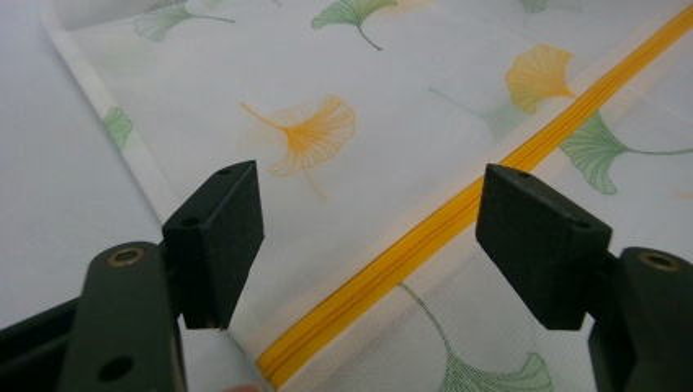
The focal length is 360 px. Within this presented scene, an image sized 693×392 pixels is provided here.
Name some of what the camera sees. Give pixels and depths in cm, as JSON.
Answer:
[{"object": "zipper", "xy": [456, 216], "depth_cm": 14.4}]

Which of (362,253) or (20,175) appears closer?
(362,253)

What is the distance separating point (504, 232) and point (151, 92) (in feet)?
0.611

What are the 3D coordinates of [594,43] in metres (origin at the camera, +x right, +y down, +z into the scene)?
(0.141, -0.086, 0.198)

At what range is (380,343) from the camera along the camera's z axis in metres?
0.118

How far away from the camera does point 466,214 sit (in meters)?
0.144

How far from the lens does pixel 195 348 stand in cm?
11.9

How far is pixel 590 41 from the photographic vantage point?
0.199 m

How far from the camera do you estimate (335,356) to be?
0.116 m

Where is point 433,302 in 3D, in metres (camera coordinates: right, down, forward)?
(0.031, 0.038, 0.125)

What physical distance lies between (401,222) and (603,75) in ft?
0.464

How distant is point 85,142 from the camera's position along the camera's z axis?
171mm

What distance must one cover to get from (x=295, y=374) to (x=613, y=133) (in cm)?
17.4

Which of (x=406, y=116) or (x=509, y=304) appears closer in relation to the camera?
(x=509, y=304)

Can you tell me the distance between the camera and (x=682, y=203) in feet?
0.472

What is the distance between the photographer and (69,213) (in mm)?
149

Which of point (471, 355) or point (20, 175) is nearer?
point (471, 355)

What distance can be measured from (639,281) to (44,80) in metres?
0.269
